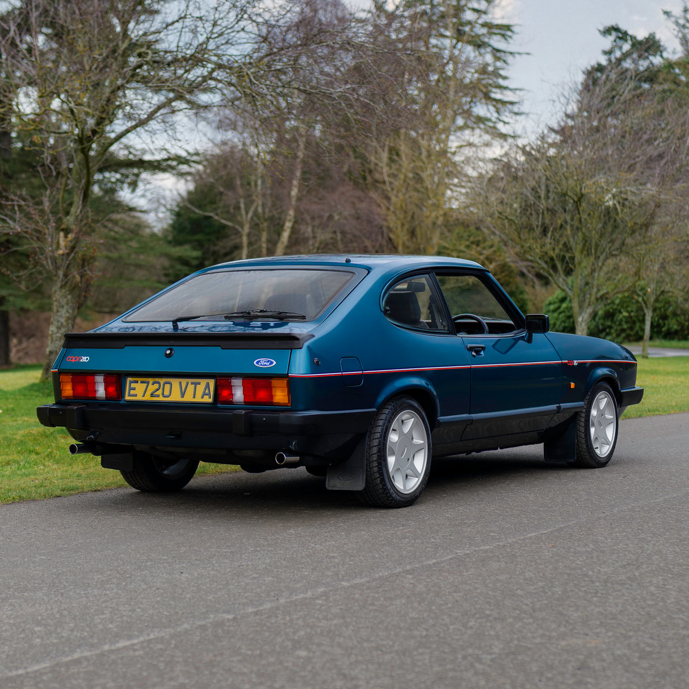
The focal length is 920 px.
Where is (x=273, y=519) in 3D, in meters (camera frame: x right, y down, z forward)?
(-0.43, 1.05, 5.54)

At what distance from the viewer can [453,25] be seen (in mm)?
28938

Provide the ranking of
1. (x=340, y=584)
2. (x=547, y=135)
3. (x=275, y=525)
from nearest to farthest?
(x=340, y=584) → (x=275, y=525) → (x=547, y=135)

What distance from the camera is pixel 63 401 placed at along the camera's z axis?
5926 millimetres

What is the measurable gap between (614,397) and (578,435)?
29.9 inches

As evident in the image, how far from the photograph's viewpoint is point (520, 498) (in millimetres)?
6238

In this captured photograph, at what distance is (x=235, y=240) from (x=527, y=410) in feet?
105

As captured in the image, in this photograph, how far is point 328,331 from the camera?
5.31m

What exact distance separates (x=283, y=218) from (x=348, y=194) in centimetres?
519

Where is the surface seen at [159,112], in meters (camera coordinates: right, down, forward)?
(-2.75, -3.46, 13.70)

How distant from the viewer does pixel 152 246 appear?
3334 cm

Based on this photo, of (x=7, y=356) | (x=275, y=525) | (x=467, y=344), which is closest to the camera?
(x=275, y=525)

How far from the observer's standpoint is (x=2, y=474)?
727 cm

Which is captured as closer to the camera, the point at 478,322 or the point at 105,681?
the point at 105,681

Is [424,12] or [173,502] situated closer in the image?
[173,502]

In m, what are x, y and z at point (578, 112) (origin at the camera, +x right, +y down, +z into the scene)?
(4.97, -4.92, 19.48)

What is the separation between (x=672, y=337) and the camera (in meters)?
39.1

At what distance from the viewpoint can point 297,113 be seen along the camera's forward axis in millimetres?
12742

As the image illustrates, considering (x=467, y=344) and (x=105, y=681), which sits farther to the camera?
(x=467, y=344)

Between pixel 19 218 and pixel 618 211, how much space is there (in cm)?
1204

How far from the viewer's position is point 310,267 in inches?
241

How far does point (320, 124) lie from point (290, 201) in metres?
19.6

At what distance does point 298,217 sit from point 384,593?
30735mm
